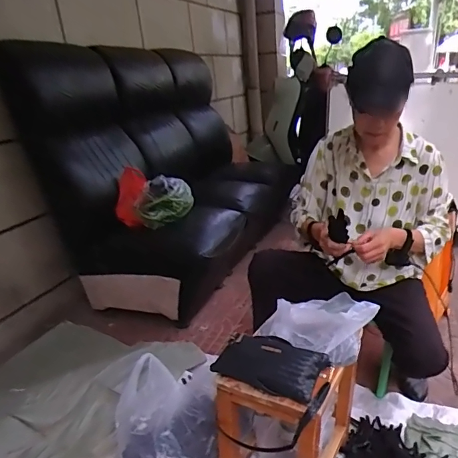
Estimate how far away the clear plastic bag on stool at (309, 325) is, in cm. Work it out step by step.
Edge pixels: (262, 324), (356, 360)
Actual span across the view ≈ 23.6 cm
Span in the image = √((356 − 262)² + (360 − 324)²) = 101 px
Focal length ≈ 430 px
Depth = focal length × actual span ÷ span in the image = 430 × 23.6 ÷ 101 = 100.5 cm
